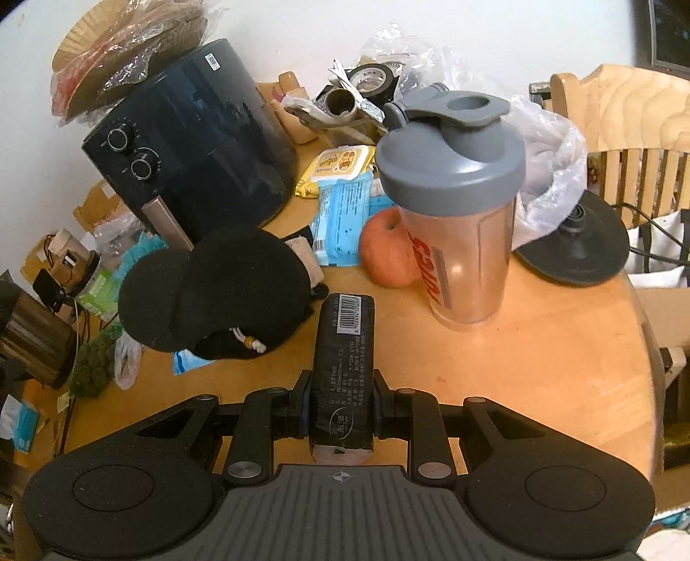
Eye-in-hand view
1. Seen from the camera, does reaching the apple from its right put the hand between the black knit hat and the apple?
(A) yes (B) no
(B) no
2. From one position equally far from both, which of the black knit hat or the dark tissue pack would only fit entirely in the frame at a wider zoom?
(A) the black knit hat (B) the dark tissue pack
(A) the black knit hat
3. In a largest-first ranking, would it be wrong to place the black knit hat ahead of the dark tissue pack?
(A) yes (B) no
(B) no
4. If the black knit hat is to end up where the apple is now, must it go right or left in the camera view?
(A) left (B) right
(B) right
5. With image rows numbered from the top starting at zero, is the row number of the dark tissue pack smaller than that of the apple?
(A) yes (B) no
(B) no
